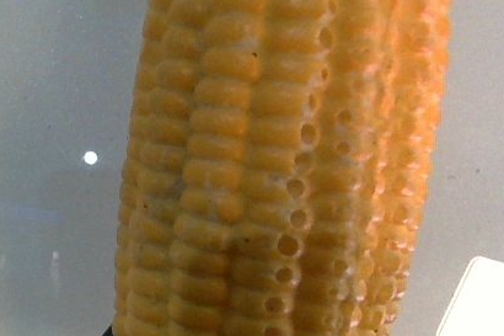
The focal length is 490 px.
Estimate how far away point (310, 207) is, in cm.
6.0
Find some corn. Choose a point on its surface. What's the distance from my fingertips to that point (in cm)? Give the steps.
Where the fingertips would meet: at (231, 325), depth ≈ 10.0 cm
Corn: at (289, 76), depth ≈ 5.8 cm
Forward = object depth - fingertip depth = 5.8 - 10.0 = -4.2 cm
Right of the fingertips ≈ 0.4 cm
Down from the fingertips ≈ -3.9 cm
Straight-line distance = sqrt(forward^2 + right^2 + down^2) = sqrt((-4.2)^2 + 0.4^2 + (-3.9)^2) = 5.7 cm
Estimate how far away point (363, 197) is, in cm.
6.0
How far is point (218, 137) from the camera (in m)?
0.061
